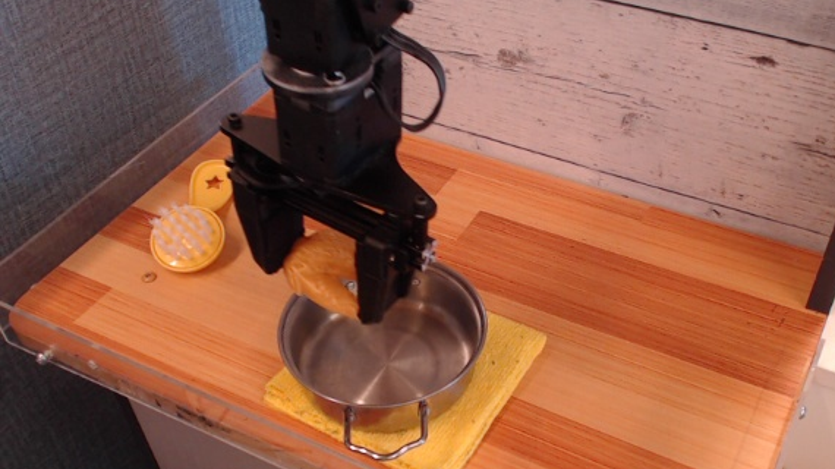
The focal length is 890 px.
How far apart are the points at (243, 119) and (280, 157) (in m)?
0.034
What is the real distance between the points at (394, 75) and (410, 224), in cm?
5.8
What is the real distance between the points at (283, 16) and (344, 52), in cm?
2.3
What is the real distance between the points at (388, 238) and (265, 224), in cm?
7.0
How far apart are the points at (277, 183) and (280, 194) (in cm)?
0.5
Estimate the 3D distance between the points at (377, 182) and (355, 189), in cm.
1.0
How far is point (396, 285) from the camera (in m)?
0.382
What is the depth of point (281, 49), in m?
0.309
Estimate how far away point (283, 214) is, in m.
0.391
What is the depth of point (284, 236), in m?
0.399
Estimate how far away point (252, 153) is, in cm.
36.9
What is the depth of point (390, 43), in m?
0.333
